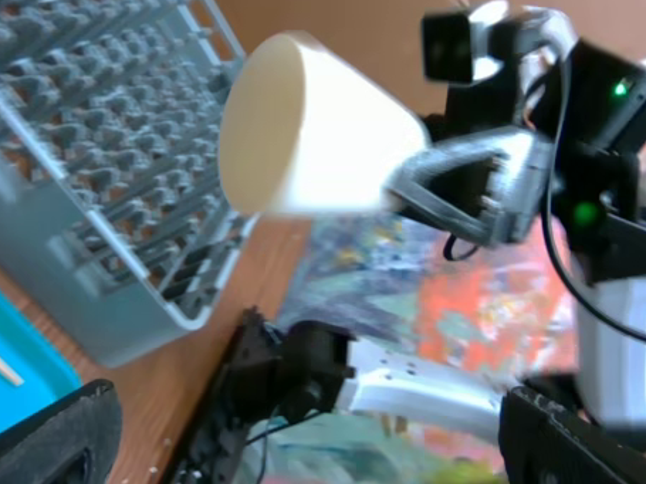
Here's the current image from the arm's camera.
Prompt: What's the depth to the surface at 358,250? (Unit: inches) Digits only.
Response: 44.0

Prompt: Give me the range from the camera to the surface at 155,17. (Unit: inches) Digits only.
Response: 23.9

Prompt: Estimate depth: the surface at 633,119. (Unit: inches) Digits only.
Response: 11.8

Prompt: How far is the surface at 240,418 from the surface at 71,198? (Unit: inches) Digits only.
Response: 11.4

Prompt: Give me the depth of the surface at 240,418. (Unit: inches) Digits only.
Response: 19.3

